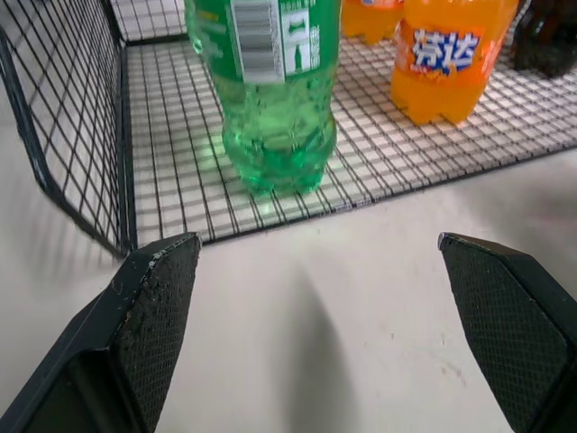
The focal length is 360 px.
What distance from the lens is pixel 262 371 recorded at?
0.446ft

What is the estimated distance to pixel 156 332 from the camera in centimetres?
7.1

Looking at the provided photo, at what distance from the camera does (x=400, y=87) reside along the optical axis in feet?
0.788

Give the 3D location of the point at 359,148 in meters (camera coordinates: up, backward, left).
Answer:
(0.045, -0.232, -0.046)

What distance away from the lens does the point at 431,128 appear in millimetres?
245

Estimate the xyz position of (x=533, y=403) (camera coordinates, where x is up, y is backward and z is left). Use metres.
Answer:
(-0.033, -0.062, -0.043)

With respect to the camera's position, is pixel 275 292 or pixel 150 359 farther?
pixel 275 292

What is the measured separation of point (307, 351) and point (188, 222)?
9.3 centimetres

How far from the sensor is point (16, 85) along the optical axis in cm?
10.1

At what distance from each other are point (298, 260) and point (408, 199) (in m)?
0.074

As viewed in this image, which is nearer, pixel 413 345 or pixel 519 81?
pixel 413 345

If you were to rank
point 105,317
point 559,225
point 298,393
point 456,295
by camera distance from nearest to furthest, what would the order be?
1. point 105,317
2. point 456,295
3. point 298,393
4. point 559,225

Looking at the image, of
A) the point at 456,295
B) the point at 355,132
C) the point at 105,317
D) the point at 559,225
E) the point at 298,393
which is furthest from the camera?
the point at 355,132

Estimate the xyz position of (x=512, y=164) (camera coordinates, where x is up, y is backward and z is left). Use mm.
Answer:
(33, -218, -138)

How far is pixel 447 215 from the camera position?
0.624ft

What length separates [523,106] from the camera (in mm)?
261

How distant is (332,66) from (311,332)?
0.371 feet

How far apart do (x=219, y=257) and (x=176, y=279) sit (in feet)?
0.294

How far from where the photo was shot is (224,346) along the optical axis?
14.3 centimetres

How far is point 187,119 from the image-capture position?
0.836 ft

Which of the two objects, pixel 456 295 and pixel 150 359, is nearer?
pixel 150 359

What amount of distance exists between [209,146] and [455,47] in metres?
0.158

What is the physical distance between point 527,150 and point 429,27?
102mm
